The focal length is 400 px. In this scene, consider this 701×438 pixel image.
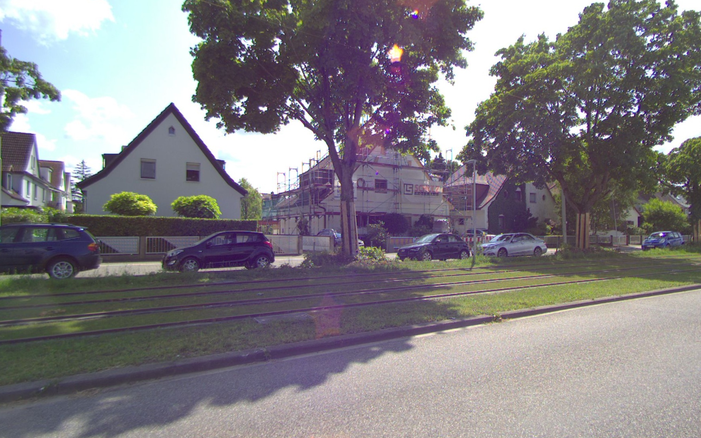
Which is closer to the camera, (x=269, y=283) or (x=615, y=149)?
(x=269, y=283)

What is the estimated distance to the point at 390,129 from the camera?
60.8ft

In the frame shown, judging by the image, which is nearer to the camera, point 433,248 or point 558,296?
point 558,296

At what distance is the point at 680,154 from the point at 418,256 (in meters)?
26.9

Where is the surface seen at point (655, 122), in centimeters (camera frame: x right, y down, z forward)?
(1676, -507, 2108)

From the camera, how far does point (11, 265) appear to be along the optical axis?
1128cm

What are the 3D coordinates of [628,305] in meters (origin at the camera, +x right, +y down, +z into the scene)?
(5.25, 1.58, 7.29)

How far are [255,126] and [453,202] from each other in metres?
31.9

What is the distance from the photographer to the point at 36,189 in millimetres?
43320

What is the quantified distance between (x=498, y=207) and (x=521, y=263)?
25.9 meters

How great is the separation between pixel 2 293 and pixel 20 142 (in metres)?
39.8

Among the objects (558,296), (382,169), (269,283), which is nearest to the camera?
(558,296)

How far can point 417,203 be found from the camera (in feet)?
117

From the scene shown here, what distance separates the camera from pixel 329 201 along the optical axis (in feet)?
103

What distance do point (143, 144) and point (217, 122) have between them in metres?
12.3

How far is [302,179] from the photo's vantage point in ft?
119

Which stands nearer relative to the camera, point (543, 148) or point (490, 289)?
point (490, 289)

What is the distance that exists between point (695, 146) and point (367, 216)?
26032mm

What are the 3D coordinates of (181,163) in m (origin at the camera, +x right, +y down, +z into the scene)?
(-11.04, -3.48, 26.23)

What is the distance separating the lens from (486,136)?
29269 millimetres

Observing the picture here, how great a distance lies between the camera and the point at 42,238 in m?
11.8

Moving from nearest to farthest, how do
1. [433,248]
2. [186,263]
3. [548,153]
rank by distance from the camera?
1. [186,263]
2. [433,248]
3. [548,153]

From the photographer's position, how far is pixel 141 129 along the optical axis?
25056mm
